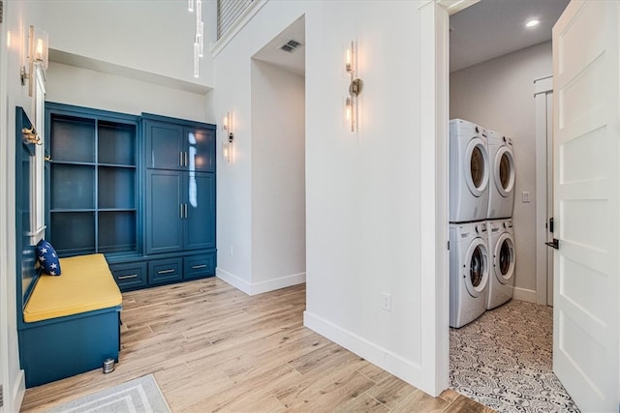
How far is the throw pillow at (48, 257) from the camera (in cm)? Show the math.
Edges: (41, 239), (56, 276)
True size ≈ 33.9 cm
Size in pixels = √((56 − 41)² + (276 − 239)²) = 40 px
Focal length ≈ 300 px
Depth = focal length × true size ÷ size in pixels = 300 × 33.9 ÷ 40 = 254.2 cm
